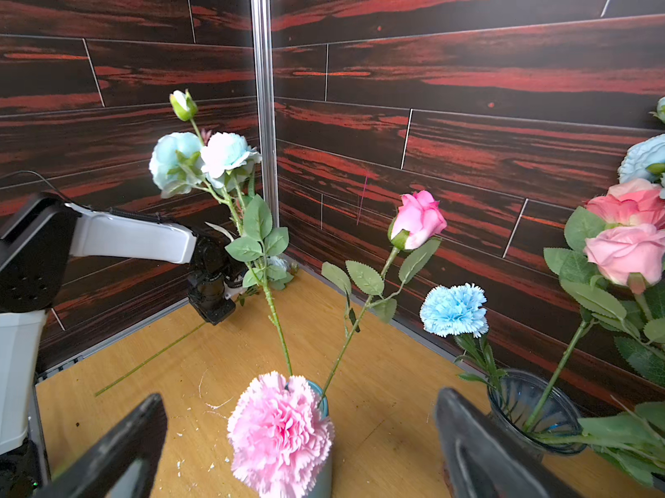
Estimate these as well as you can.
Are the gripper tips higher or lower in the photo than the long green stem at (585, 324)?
lower
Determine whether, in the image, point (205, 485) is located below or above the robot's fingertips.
below
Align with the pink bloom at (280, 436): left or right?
left
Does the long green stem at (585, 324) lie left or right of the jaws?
right
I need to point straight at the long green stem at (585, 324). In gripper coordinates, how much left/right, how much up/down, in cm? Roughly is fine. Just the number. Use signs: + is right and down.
[35, 14]
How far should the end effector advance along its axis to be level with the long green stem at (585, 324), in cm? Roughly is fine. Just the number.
20
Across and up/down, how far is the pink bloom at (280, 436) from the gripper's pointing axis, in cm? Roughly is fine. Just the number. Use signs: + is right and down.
[-1, 11]
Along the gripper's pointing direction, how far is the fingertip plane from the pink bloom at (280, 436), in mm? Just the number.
55
